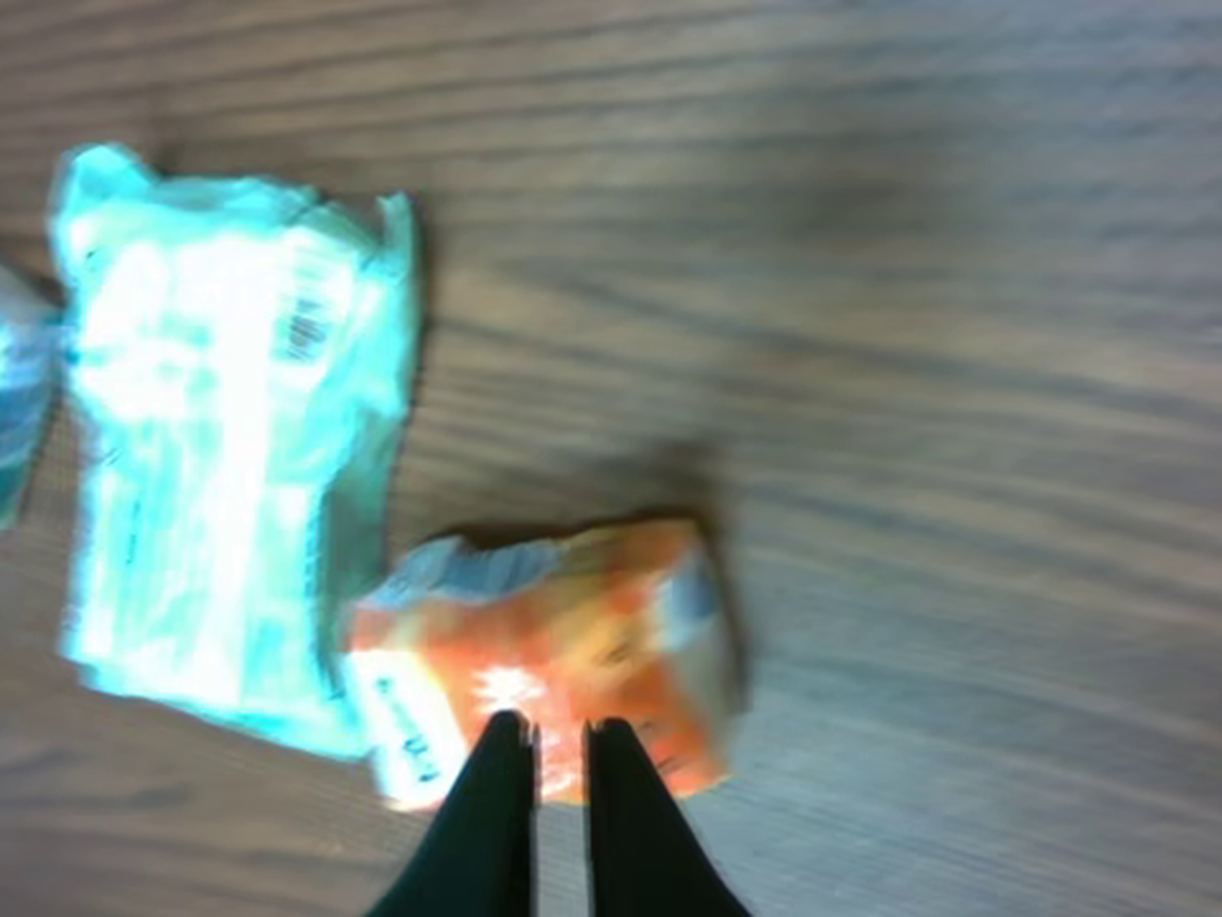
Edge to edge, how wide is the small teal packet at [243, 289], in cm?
6.3 centimeters or so.
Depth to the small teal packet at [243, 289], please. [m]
The depth is 0.159 meters.
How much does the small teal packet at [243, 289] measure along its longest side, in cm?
That's around 11.3 centimeters.
